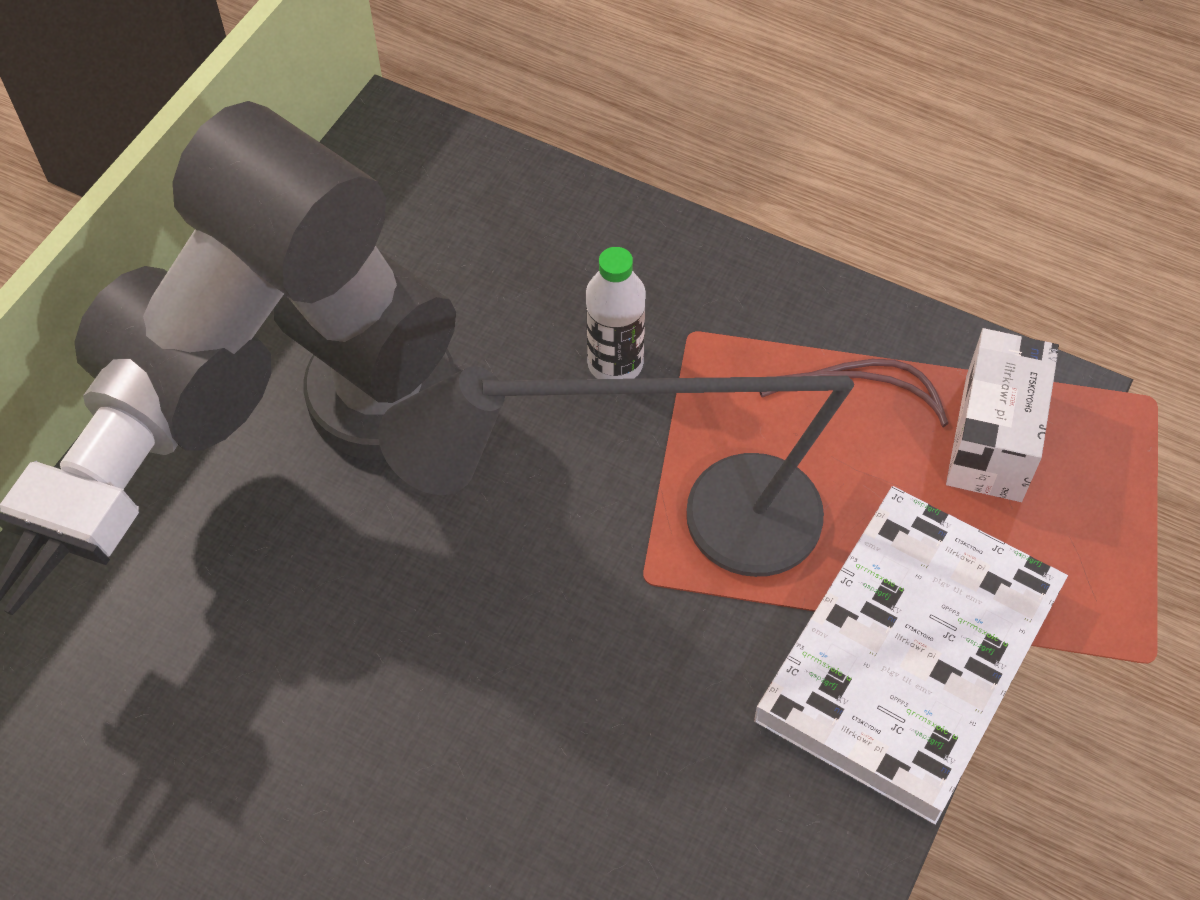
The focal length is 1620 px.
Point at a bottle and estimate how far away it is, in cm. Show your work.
Pixel: (615, 317)
Opposite edges: (586, 313), (644, 313)
Size in the image = 644 - 586 = 58 px
Actual size ≈ 5.3 cm
Distance from the camera = focal length * actual size / size in the image = 1620 * 5.3 / 58 = 148.0 cm
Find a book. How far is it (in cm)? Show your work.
Pixel: (910, 653)
Opposite edges: (820, 603), (1001, 699)
Size in the image = sqrt((1001 - 820)^2 + (699 - 603)^2) = 205 px
Actual size ≈ 17.0 cm
Distance from the camera = focal length * actual size / size in the image = 1620 * 17.0 / 205 = 134.3 cm
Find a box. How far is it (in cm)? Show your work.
Pixel: (1003, 415)
Opposite edges: (989, 494), (1019, 336)
Size in the image = sqrt((1019 - 989)^2 + (494 - 336)^2) = 161 px
Actual size ≈ 14.7 cm
Distance from the camera = focal length * actual size / size in the image = 1620 * 14.7 / 161 = 147.9 cm
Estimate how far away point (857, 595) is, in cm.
139.7
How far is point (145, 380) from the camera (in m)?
1.296
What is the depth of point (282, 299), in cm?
140.9
